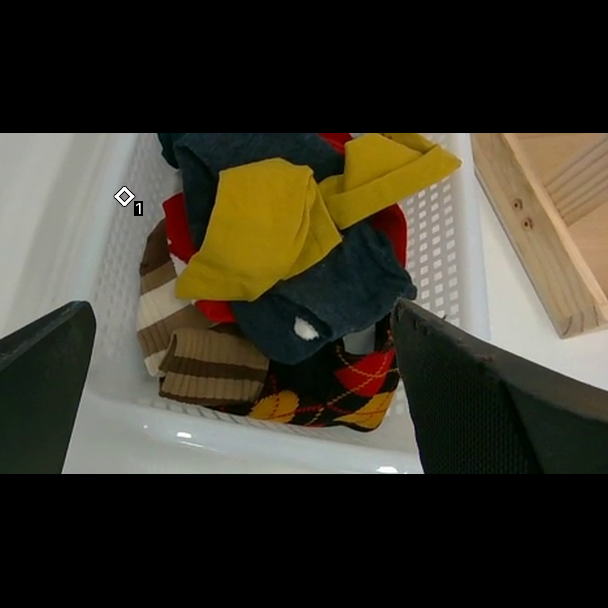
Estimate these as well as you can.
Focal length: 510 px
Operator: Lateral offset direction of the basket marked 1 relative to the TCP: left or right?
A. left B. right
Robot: A.
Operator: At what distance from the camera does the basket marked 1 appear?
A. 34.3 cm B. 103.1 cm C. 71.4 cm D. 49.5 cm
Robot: A.
